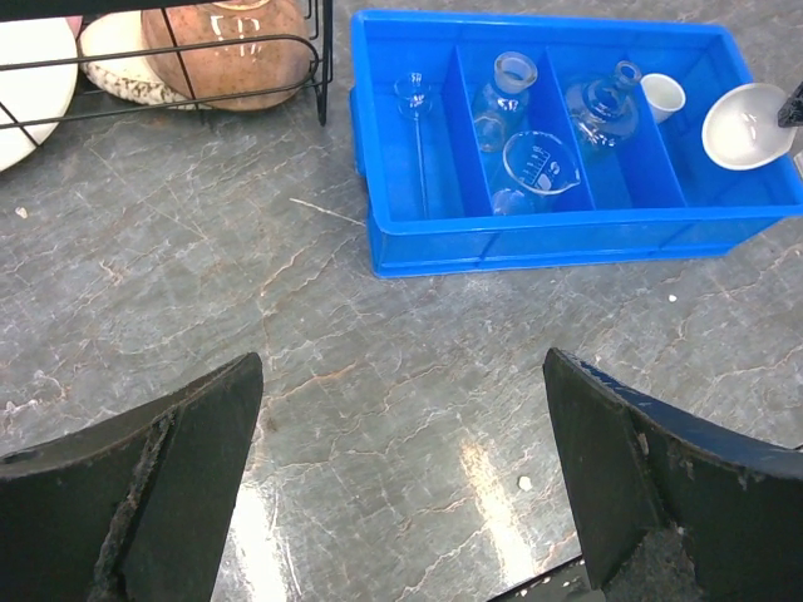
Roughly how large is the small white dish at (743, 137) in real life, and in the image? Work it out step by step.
True size ≈ 6.5 cm
Opposite edges: (737, 88), (757, 167)
Size in pixels = √((757 - 737)² + (167 - 88)²) = 81 px
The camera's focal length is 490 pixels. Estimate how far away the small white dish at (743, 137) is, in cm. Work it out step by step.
Depth = focal length × true size / size in pixels = 490 × 6.5 / 81 = 39.3 cm
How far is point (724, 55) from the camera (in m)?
0.436
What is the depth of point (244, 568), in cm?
31.1
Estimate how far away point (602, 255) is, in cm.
41.3
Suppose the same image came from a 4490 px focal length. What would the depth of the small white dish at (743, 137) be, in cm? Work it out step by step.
Depth = focal length × true size / size in pixels = 4490 × 6.5 / 81 = 360.3 cm
